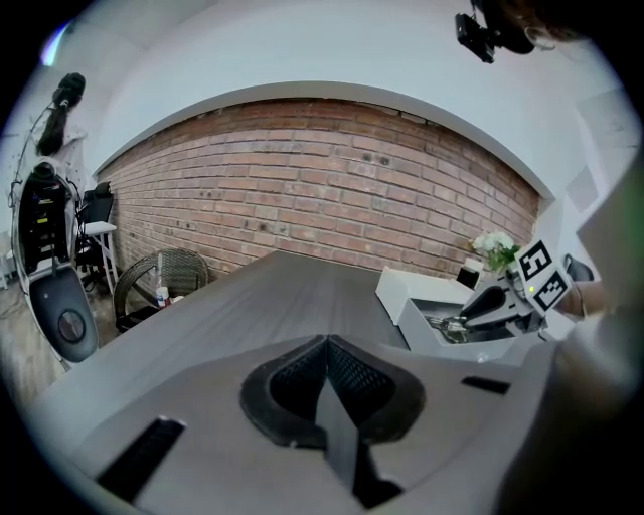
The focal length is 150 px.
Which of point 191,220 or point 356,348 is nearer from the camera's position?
point 356,348

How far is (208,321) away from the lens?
0.634 feet

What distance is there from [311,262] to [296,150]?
0.465 metres

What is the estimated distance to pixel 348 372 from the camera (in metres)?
0.077

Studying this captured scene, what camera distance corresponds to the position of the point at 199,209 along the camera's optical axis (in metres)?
0.651

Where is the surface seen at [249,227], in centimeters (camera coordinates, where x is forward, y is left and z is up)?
(64.2, 34.1, 13.9)

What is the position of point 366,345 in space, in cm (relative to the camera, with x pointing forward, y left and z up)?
(8.6, -2.7, -5.5)

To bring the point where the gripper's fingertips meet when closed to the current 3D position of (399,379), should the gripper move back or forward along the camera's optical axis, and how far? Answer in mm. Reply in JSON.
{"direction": "back", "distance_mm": 59}

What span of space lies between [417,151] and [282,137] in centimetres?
56.1

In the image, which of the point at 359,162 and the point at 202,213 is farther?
the point at 202,213

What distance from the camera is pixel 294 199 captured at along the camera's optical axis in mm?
592

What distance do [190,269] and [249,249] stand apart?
327mm

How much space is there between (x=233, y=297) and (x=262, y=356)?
24.6 centimetres

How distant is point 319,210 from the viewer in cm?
59.1

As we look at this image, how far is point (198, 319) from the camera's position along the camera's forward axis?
189mm

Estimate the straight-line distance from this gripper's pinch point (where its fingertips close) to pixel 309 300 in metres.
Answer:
0.221

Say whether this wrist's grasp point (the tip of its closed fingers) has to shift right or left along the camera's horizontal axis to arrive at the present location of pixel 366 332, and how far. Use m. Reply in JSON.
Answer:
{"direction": "right", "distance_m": 0.069}

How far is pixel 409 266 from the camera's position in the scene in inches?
23.56

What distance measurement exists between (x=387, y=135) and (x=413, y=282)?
57.3 cm

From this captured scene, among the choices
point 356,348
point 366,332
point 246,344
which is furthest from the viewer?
point 366,332

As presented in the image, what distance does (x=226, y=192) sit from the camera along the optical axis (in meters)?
0.615

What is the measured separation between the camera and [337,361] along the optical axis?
88 millimetres

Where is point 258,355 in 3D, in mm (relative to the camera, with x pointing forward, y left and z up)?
(72, 37, -54)

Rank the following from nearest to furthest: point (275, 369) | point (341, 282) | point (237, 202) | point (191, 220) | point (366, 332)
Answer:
1. point (275, 369)
2. point (366, 332)
3. point (341, 282)
4. point (237, 202)
5. point (191, 220)

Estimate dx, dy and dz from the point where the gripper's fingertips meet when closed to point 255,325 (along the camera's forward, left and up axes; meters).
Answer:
(0.107, 0.117, -0.053)

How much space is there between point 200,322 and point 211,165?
79.3 centimetres

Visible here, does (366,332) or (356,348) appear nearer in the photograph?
(356,348)
